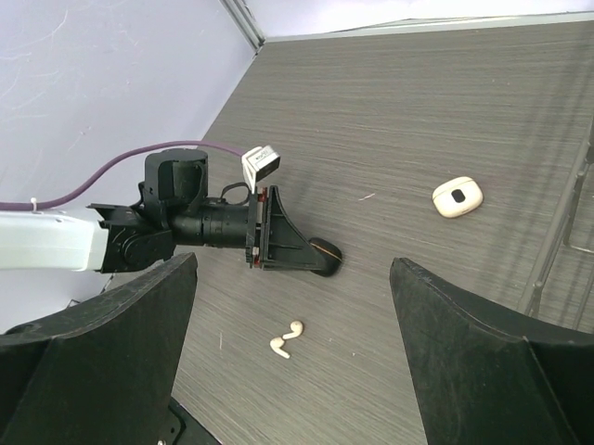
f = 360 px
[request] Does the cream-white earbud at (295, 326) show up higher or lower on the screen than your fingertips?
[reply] Lower.
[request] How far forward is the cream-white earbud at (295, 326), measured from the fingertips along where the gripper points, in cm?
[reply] Approximately 11.3 cm.
